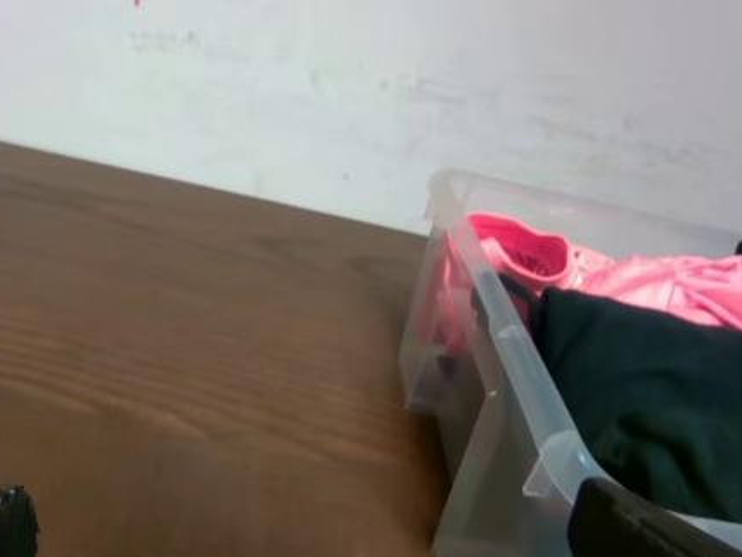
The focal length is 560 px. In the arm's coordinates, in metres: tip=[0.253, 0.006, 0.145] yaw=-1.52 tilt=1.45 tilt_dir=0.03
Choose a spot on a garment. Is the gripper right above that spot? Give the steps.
Garment: pixel (704, 403)
Spot straight below the gripper: below the picture
Gap right in the picture: about 0.166 m
Gap up in the picture: about 0.097 m
Picture right, in the arm's axes = (cos(yaw), sin(yaw)) = (cos(-1.52), sin(-1.52)) = (0.051, -0.999)
Picture up, in the arm's axes = (-sin(yaw), cos(yaw)) = (0.999, 0.051)
Move = gap right * picture right + gap up * picture up = 0.166 * (0.051, -0.999) + 0.097 * (0.999, 0.051) = (0.105, -0.161) m
Goal = tip + move = (0.253, 0.006) + (0.105, -0.161) = (0.358, -0.155) m
Distance to move = sqrt(0.105^2 + (-0.161)^2) = 0.192 m
Lined up (within 0.02 m)? 0.192 >= 0.02, so no
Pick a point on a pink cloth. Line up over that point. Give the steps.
Pink cloth: pixel (720, 293)
Spot straight below the gripper: below the picture
Gap right in the picture: about 0.254 m
Gap up in the picture: about 0.210 m
Picture right, in the arm's axes = (cos(yaw), sin(yaw)) = (cos(-1.52), sin(-1.52)) = (0.051, -0.999)
Picture up, in the arm's axes = (-sin(yaw), cos(yaw)) = (0.999, 0.051)
Move = gap right * picture right + gap up * picture up = 0.254 * (0.051, -0.999) + 0.210 * (0.999, 0.051) = (0.223, -0.243) m
Goal = tip + move = (0.253, 0.006) + (0.223, -0.243) = (0.476, -0.237) m
Distance to move = sqrt(0.223^2 + (-0.243)^2) = 0.330 m
Lined up to begin with (within 0.02 m)? 0.330 >= 0.02, so no
